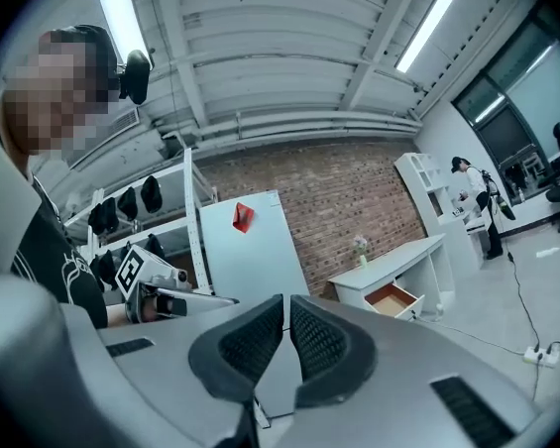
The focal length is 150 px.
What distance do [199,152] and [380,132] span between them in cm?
298.8

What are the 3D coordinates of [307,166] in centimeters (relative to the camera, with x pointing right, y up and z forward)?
(37.1, 77.8, 189.6)

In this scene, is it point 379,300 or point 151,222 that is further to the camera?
point 151,222

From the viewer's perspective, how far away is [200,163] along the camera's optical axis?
1785 millimetres

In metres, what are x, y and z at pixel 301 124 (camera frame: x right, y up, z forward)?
(0.285, 1.327, 1.742)

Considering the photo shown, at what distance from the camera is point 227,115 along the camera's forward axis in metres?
1.72

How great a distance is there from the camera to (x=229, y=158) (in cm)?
183.4

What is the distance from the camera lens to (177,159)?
1.59 meters

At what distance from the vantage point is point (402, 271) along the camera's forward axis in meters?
1.00

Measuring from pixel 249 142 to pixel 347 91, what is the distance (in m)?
1.65

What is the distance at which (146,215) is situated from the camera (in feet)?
4.46

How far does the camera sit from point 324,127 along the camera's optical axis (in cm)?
183.4

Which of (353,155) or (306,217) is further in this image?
(353,155)

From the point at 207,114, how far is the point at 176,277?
220.5 cm

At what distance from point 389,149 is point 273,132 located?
221.3 centimetres

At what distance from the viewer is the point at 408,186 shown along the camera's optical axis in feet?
6.25

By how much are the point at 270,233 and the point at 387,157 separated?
2609 mm

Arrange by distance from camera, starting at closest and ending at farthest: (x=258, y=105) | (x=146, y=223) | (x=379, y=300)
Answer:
(x=379, y=300), (x=146, y=223), (x=258, y=105)

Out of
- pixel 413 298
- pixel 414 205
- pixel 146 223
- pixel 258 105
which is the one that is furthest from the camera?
pixel 414 205

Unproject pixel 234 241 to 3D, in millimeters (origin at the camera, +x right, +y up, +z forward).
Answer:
(-285, -109, 913)

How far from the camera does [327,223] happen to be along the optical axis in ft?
5.60

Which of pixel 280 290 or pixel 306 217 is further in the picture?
pixel 306 217

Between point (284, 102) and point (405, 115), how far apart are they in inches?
113.00
